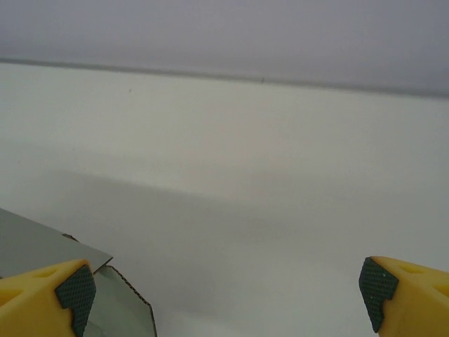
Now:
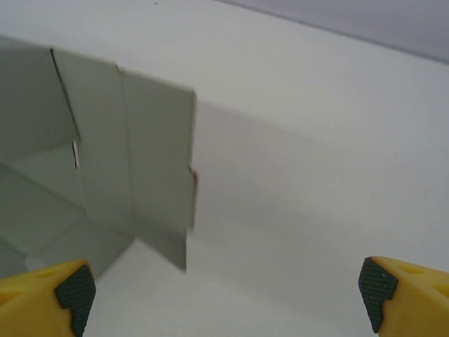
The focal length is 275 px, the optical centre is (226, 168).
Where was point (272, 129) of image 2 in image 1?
[239, 194]
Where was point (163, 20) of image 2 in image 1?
[137, 105]
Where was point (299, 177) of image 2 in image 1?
[267, 238]
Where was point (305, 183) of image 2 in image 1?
[273, 243]
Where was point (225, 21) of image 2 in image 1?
[191, 95]
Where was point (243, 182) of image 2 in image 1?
[215, 252]
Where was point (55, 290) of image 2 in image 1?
on the gripper
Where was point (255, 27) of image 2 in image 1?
[218, 95]
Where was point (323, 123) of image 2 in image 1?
[286, 180]
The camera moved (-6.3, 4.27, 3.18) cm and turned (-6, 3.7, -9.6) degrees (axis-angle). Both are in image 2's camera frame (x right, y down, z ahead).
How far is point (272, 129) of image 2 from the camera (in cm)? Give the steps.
In image 1: (239, 194)
Lens distortion: small
Without the rotation = (239, 194) rotated by (6, -3.7, 9.6) degrees = (219, 166)
Parallax in x = 219 - 272 = -53 px
Pixels from centre = 219 - 226 = -7 px
Depth = (focal length * move right - pixels from centre * move ahead) / parallax = (275 * (-6.3) - (-7) * 3.18) / (-53) = (-1732.5 - (-22.26)) / (-53) = -1710.24 / (-53) = 32.3 cm
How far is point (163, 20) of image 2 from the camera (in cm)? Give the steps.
In image 1: (137, 105)
Lens distortion: small
Without the rotation = (137, 105) rotated by (6, -3.7, 9.6) degrees = (129, 56)
Parallax in y = 56 - 20 = 36 px
Pixels from centre = 56 - 168 = -112 px
Depth = (focal length * move down - pixels from centre * move ahead) / parallax = (275 * 4.27 - (-112) * 3.18) / 36 = (1174.25 - (-356.16)) / 36 = 1530.41 / 36 = 42.5 cm
